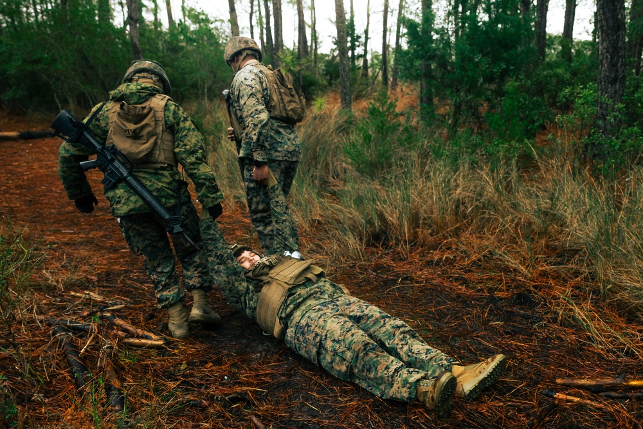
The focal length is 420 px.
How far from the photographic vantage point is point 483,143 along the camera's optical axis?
5500 millimetres

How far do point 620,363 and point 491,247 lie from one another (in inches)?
54.3

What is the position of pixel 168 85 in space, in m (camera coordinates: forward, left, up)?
(3.22, 1.18, 1.00)

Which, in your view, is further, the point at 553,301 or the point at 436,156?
the point at 436,156

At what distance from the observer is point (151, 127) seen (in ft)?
9.16

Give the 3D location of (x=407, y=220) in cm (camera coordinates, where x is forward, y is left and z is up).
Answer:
(415, -85, -6)

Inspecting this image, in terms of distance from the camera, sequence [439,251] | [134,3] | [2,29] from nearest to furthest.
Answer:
[439,251], [134,3], [2,29]

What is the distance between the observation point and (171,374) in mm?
2420

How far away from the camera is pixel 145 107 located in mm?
2785

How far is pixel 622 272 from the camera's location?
114 inches

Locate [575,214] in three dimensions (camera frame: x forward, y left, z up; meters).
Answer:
(3.50, -2.13, 0.00)

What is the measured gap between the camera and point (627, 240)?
2.95 meters

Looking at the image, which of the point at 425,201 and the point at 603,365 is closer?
the point at 603,365

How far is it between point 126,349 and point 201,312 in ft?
1.64

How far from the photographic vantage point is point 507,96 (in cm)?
562

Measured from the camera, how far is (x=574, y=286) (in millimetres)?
3135

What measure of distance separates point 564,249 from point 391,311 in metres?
1.61

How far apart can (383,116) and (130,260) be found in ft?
12.4

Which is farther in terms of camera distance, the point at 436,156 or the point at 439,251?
the point at 436,156

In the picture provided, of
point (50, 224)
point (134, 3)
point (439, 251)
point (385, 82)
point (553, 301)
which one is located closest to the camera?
point (553, 301)

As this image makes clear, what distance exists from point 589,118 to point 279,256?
14.1ft

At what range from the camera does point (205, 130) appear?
28.0 ft

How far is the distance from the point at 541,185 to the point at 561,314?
1.86m
